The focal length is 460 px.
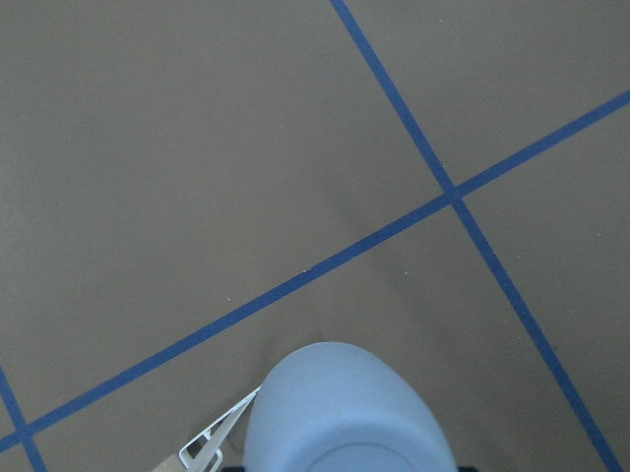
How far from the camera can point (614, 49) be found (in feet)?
1.26

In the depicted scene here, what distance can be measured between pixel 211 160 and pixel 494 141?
24.0 cm

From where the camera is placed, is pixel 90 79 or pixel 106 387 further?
pixel 90 79

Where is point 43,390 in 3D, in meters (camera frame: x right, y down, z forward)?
(-0.226, 0.128, 0.379)

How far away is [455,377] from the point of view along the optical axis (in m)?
0.36

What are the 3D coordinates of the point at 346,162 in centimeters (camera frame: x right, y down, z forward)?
(2.7, -6.4, 38.5)

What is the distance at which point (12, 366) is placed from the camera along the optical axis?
1.255 ft

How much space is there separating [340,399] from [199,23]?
359 millimetres

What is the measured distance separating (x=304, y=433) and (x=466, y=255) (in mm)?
254

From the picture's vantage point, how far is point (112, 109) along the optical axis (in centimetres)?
39.9

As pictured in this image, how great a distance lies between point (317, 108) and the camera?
1.283 ft

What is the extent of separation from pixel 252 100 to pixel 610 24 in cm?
31.3

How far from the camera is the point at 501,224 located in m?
0.38

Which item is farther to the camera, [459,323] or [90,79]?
[90,79]

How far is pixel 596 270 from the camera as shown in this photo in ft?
1.21

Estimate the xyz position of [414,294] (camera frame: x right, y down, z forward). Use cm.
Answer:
(8.1, 4.6, 37.3)

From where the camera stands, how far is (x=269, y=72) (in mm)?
396

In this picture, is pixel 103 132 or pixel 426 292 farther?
pixel 103 132

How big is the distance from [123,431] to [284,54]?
344 millimetres

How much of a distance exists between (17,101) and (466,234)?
0.41 m

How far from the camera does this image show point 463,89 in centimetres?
38.7
